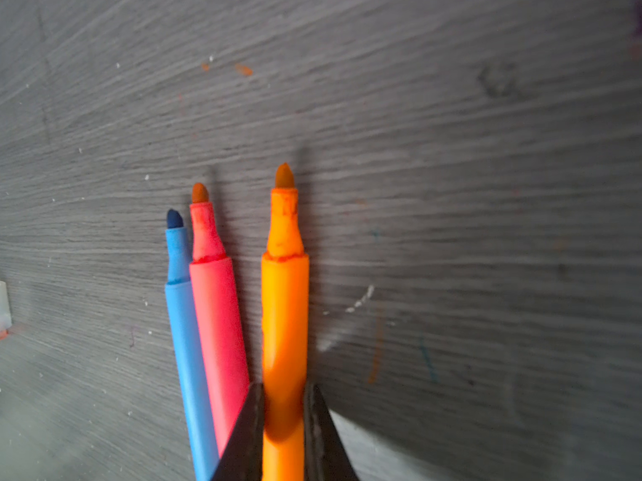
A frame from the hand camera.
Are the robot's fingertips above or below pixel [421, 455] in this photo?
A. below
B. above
B
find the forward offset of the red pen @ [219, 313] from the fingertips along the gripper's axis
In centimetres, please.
1.5 cm.
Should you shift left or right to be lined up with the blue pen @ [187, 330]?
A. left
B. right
A
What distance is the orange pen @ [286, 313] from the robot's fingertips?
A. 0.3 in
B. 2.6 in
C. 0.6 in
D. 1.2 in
D
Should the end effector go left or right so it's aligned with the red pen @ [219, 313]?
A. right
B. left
B
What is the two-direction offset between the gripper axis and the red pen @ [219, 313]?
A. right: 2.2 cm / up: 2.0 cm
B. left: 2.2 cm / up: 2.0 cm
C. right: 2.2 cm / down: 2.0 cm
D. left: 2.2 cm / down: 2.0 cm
B
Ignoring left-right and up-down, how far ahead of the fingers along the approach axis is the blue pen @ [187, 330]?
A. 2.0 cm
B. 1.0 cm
A
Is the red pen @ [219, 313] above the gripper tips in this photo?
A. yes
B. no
A
